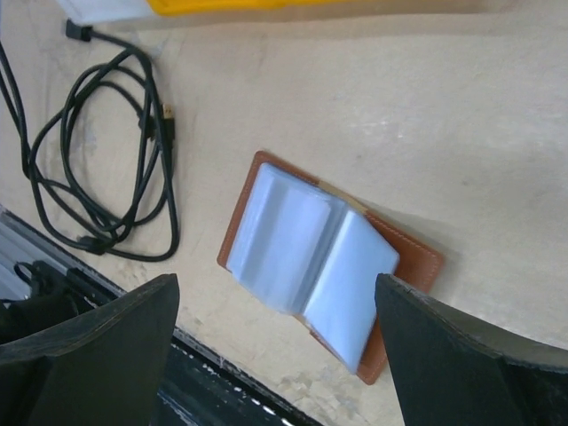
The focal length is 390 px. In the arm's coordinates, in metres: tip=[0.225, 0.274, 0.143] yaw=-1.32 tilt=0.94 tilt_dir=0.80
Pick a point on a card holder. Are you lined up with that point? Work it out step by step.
Card holder: pixel (422, 261)
Where the gripper would land if lowered vertically: (380, 252)
Offset right in the image ≈ 0.024 m
Offset up in the image ≈ -0.004 m
Image right, in the arm's axes = (cos(yaw), sin(yaw)) = (cos(-1.32), sin(-1.32)) = (0.248, -0.969)
Image up, in the arm's axes = (-sin(yaw), cos(yaw)) = (0.969, 0.248)
Move = offset right · image right + offset up · image up = 0.024 · (0.248, -0.969) + (-0.004) · (0.969, 0.248) = (0.002, -0.024) m
New position = tip + move = (0.225, 0.274) + (0.002, -0.024) = (0.227, 0.250) m
Distance to move = √(0.002² + (-0.024)²) = 0.024 m
Lined up (within 0.02 m)? 0.024 ≥ 0.02, so no
